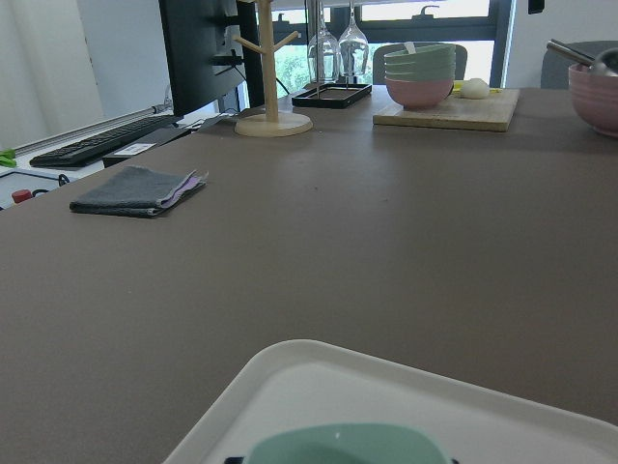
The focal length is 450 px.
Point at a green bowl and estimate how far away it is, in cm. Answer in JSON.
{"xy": [335, 444], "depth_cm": 21.9}
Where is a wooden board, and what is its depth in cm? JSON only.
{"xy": [490, 113], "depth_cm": 82.1}
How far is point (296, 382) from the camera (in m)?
0.27
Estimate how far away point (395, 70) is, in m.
0.83
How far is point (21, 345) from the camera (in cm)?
31.9
